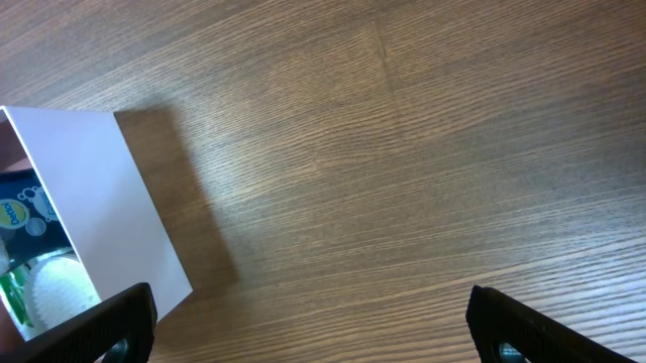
Going 14 inches along the direction the fingers point: short of the box @ (64,142) still? Write 1 for yes and 0 for no.
Answer:
0
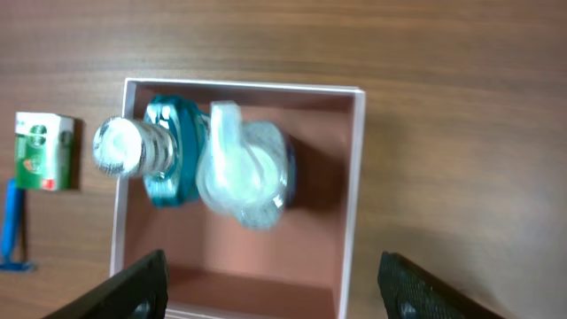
Going 1 inch along the direction the fingers point: short of the bottle @ (148,149) still? Write 1 for yes and 0 for no.
Answer:
1
